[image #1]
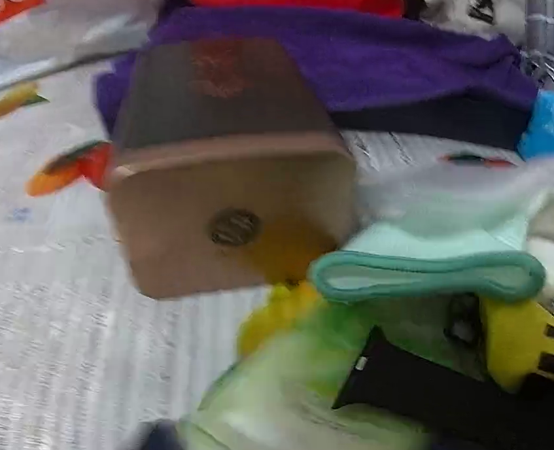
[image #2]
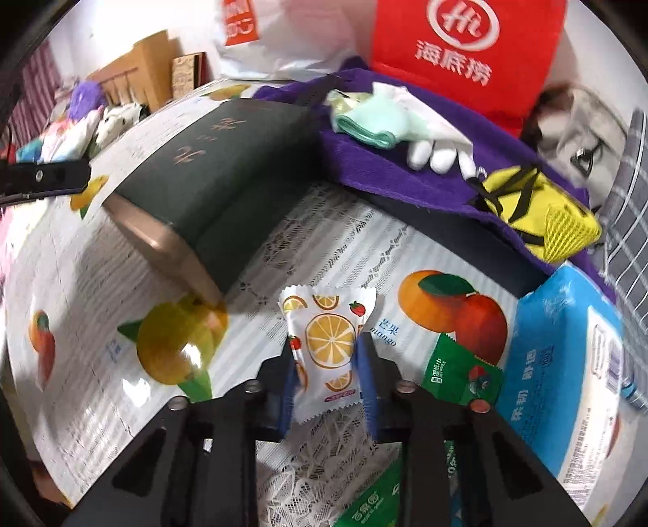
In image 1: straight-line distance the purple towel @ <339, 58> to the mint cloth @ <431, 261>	29 cm
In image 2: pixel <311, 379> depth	11 cm
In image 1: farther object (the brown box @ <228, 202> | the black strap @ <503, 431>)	the brown box
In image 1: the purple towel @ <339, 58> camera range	34 cm
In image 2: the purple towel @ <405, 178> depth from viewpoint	14 cm
